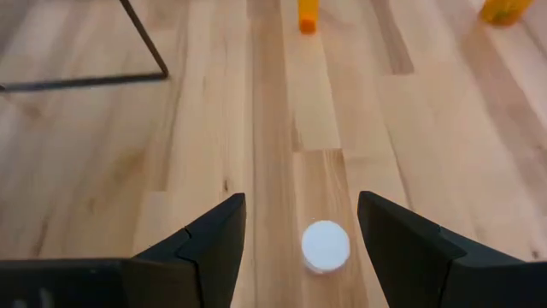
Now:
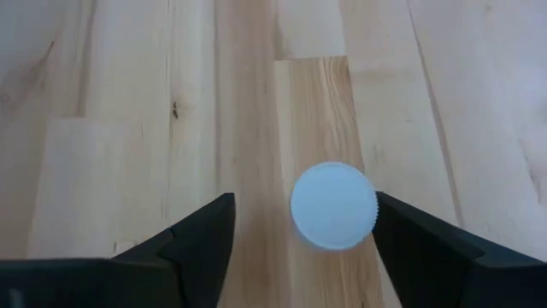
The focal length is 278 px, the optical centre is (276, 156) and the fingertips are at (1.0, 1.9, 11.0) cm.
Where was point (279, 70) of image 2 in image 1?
[296, 159]
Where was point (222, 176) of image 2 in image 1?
[257, 232]
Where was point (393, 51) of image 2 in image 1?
[374, 145]
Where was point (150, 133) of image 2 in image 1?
[209, 201]
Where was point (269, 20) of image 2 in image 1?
[289, 123]
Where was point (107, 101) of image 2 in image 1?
[181, 180]
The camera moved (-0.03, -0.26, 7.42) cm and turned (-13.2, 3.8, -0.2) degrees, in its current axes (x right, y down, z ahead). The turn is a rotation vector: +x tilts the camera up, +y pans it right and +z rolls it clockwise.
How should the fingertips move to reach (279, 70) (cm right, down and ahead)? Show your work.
Same point in image 1: (296, 159)
Lens distortion: small
With the camera's turn undone = (296, 159) rotated by (13.2, -3.8, 0.2) degrees = (278, 94)
Shift in y = 94 - 70 = 24 px
Pixels from centre = 94 - 156 = -62 px
Depth = (focal length * move down - pixels from centre * move ahead) / shift = (278 * (-0.26) - (-62) * 7.42) / 24 = (-72.28 - (-460.04)) / 24 = 387.76 / 24 = 16.2 cm
Right of the camera = (x - centre x) * depth / focal length = (279 - 276) * 16.2 / 278 = 0.2 cm
Down from the camera = (y - centre y) * depth / focal length = (70 - 156) * 16.2 / 278 = -5.0 cm
Offset = (right, down, depth) - fingertips = (0.2, -5.0, 16.2) - (1.0, 1.9, 11.0) = (-0.8, -6.9, 5.2) cm
Between the fingers? no
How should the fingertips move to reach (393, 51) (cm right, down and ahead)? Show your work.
Same point in image 1: (374, 145)
Lens distortion: small
With the camera's turn undone = (374, 145) rotated by (13.2, -3.8, 0.2) degrees = (357, 80)
Shift in x = 357 - 393 = -36 px
Pixels from centre = 357 - 276 = 81 px
Depth = (focal length * move right - pixels from centre * move ahead) / shift = (278 * (-0.03) - 81 * 7.42) / (-36) = (-8.34 - 601.02) / (-36) = -609.36 / (-36) = 16.9 cm
Right of the camera = (x - centre x) * depth / focal length = (393 - 276) * 16.9 / 278 = 7.1 cm
Down from the camera = (y - centre y) * depth / focal length = (51 - 156) * 16.9 / 278 = -6.4 cm
Offset = (right, down, depth) - fingertips = (7.1, -6.4, 16.9) - (1.0, 1.9, 11.0) = (6.1, -8.3, 5.9) cm
Between the fingers? no
